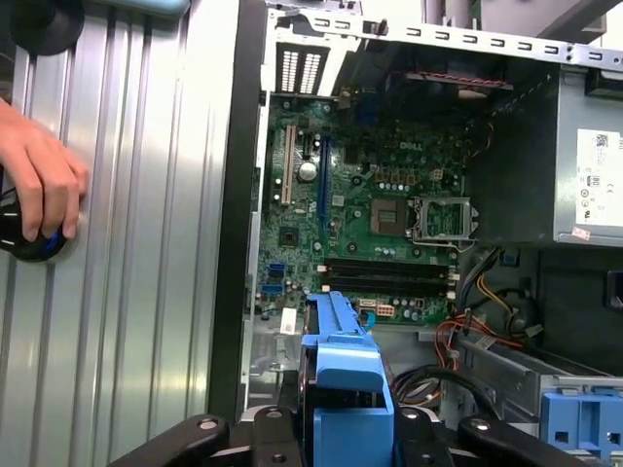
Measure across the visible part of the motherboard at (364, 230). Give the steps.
Physical size ≈ 21.2 cm
Edge pixels: (358, 310), (374, 123)
Size in pixels = √((374 - 358)² + (310 - 123)²) = 188 px
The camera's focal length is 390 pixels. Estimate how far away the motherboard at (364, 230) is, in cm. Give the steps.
Depth = focal length × physical size / size in pixels = 390 × 21.2 / 188 = 44.0 cm
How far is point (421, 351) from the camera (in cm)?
44.6
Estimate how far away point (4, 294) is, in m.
0.410
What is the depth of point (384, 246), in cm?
43.4
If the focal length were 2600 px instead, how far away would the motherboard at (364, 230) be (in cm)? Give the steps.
Depth = focal length × physical size / size in pixels = 2600 × 21.2 / 188 = 293.2 cm
